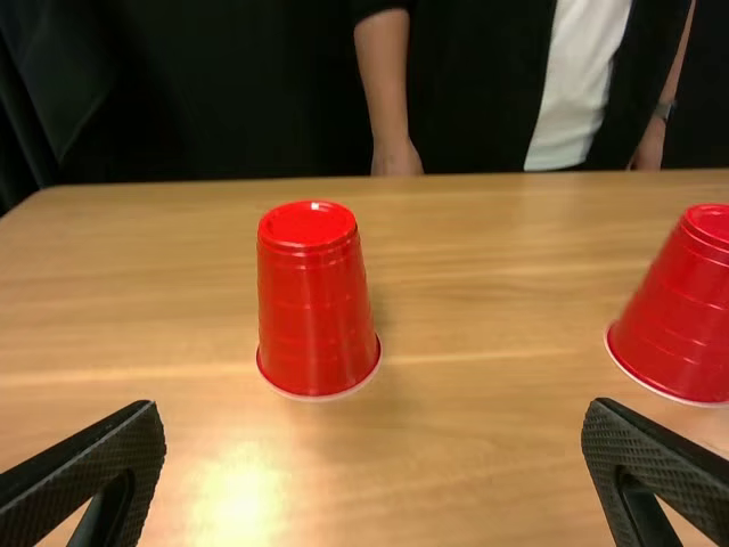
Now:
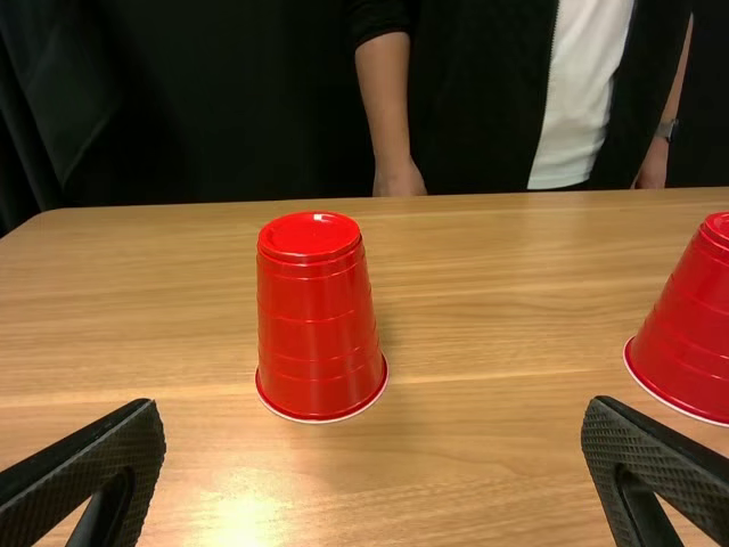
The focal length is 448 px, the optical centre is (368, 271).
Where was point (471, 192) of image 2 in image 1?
[467, 172]
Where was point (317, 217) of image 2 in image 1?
[314, 206]
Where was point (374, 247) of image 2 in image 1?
[371, 229]
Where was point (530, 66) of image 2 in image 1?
[528, 46]
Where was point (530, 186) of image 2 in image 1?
[526, 167]
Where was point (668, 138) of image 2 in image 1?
[665, 119]
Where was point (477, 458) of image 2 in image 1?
[463, 434]
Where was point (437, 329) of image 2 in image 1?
[430, 311]
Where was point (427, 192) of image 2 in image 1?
[424, 171]
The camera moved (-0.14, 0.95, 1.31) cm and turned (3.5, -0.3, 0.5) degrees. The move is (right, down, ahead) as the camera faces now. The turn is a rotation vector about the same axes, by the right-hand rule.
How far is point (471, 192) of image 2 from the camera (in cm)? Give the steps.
In image 1: (467, 172)
Lens distortion: small
Corrected for the turn = (467, 172) rotated by (-3.5, 0.3, -0.5) degrees = (468, 199)
Shift in y = 199 - 192 = 7 px, too small to triangulate
Depth ≈ 68.5 cm
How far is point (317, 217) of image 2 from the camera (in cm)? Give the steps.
In image 1: (314, 206)
Lens distortion: small
Corrected for the turn = (314, 206) rotated by (-3.5, 0.3, -0.5) degrees = (316, 234)
Shift in y = 234 - 217 = 17 px
Pixels from centre = 234 - 271 = -37 px
Depth = (focal length · move down - pixels from centre · move ahead) / shift = (448 · 0.95 - (-37) · 1.31) / 17 = (425.6 - (-48.47)) / 17 = 474.07 / 17 = 27.9 cm
